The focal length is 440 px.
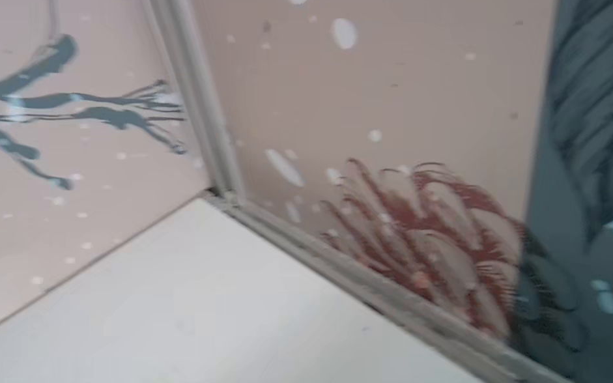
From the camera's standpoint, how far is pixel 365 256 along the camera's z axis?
50.8 centimetres

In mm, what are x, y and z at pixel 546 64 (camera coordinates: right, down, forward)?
(130, -63, 297)

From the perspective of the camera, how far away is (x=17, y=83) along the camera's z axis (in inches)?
18.70

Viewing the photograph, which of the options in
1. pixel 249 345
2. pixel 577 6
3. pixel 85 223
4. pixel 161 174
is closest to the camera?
pixel 577 6

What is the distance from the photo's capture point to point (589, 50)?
27.7 centimetres

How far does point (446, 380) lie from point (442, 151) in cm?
16.5

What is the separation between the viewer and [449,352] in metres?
0.38

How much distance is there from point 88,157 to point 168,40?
6.83 inches

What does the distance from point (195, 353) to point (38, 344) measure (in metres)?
0.20

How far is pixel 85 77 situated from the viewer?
0.53m

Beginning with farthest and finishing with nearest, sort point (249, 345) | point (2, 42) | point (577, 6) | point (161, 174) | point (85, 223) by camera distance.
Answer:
point (161, 174) → point (85, 223) → point (2, 42) → point (249, 345) → point (577, 6)

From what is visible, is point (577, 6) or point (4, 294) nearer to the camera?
point (577, 6)

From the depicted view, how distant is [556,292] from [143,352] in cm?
34.8

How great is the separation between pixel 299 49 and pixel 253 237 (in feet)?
0.67

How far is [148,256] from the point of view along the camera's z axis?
54.1 centimetres

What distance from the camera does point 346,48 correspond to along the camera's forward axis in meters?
0.41

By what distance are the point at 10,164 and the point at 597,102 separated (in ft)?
1.80

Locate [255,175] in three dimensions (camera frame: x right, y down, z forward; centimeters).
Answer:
(-7.5, -1.9, 62.1)

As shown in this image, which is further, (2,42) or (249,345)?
(2,42)

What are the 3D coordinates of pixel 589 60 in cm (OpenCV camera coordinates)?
(14.2, -6.0, 27.9)

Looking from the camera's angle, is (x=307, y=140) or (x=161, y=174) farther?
(x=161, y=174)

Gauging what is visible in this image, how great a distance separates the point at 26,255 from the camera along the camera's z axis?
510mm

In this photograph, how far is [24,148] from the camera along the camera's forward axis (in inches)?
19.35
